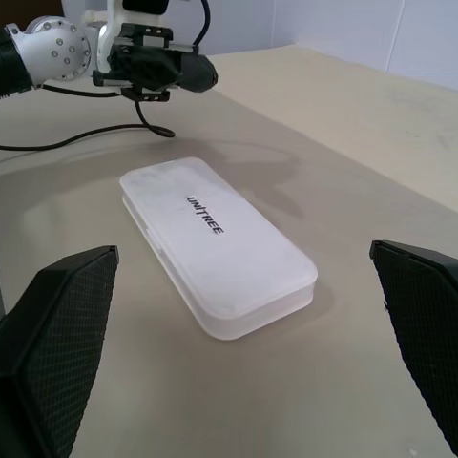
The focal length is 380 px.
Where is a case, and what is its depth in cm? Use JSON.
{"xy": [217, 242], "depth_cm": 29.1}
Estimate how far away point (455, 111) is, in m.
0.60
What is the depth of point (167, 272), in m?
0.29
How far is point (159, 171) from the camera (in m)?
0.38
